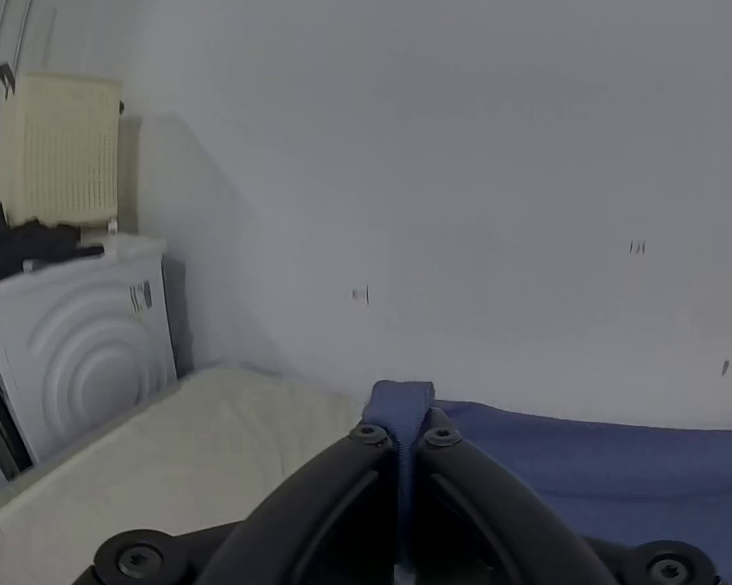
Estimate depth: the point at (212,351). Answer in centimeters. A rough figure will do. Say it as you would aloud. One hundred twenty-five centimetres
How far is it from the point at (357,495) over to the point at (277,431)? Answer in centimeters. A rough figure will do. Say it as you would aloud. Seventy-nine centimetres
how far the point at (224,313) from the point at (519,211)
Answer in centimeters. A rough figure will do. Say it as you would aloud. Ninety-three centimetres
